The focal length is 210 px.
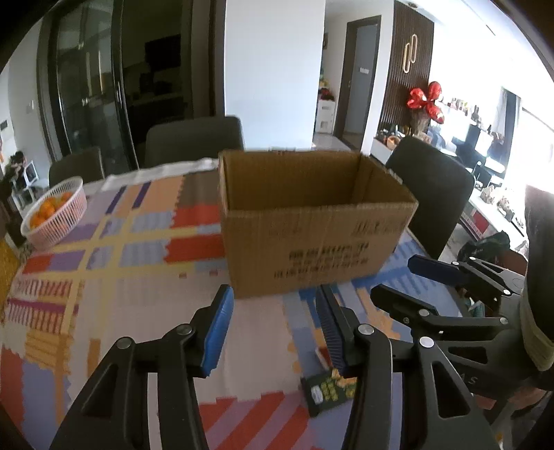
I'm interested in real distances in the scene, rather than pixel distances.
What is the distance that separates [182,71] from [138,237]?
144.2 cm

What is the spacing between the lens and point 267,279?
0.260 metres

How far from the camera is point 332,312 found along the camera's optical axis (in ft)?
0.290

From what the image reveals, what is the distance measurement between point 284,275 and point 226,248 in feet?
0.284

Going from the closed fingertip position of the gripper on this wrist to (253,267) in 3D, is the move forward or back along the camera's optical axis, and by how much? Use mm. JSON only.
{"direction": "forward", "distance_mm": 106}

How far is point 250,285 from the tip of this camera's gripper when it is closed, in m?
0.139

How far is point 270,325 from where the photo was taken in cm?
26.3

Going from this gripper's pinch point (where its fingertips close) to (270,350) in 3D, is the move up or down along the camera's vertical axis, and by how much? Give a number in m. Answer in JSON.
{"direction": "down", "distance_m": 0.109}

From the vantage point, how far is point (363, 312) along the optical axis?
0.279 m

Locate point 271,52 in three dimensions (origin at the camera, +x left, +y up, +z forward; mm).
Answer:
(14, 1099, 930)

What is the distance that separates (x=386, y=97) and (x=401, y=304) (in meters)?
2.674

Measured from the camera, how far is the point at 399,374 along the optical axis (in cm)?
20.4

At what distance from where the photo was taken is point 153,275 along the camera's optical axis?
0.304 meters

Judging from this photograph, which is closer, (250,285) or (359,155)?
(250,285)

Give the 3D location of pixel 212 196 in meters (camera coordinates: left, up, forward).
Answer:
(0.142, 0.089, 0.472)

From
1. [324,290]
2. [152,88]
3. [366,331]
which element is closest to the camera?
[366,331]

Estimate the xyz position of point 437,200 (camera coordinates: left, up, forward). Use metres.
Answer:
(-0.579, 0.125, 0.588)

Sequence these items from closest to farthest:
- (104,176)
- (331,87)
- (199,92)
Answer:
(104,176)
(199,92)
(331,87)

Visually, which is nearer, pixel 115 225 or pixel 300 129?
pixel 115 225

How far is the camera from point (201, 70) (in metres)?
1.041

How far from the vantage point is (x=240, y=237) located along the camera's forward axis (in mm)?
200

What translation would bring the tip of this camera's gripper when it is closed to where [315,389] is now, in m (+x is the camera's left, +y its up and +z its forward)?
(-0.045, -0.134, 0.055)

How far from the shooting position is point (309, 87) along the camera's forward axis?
3.706 ft

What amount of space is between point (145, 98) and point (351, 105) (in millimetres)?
3392

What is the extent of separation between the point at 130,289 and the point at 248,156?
0.923 feet

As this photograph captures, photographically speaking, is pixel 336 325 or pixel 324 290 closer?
pixel 336 325
